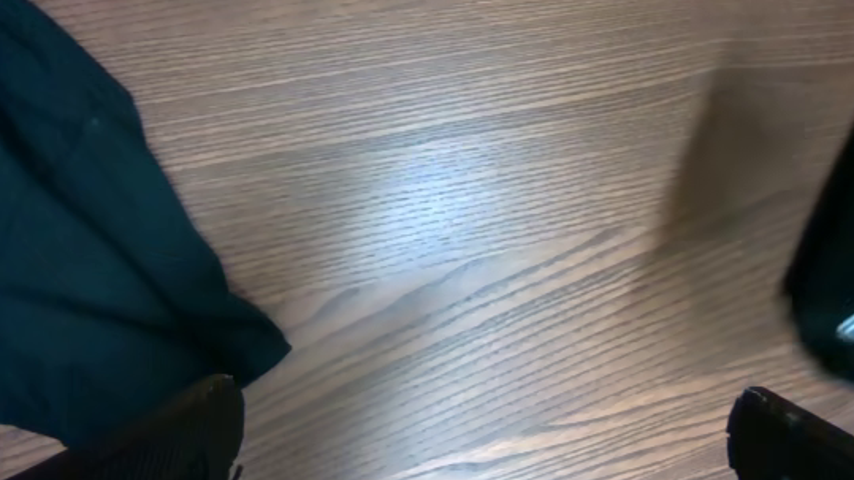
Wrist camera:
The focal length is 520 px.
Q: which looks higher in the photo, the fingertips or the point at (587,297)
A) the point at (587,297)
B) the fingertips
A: A
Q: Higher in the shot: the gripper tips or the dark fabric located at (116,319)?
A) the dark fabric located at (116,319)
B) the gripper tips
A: A
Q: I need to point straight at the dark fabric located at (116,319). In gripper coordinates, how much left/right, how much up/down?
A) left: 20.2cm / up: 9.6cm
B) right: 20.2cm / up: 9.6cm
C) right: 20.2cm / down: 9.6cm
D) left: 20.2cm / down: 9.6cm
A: D
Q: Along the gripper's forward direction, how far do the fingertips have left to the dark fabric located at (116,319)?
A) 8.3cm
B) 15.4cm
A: B
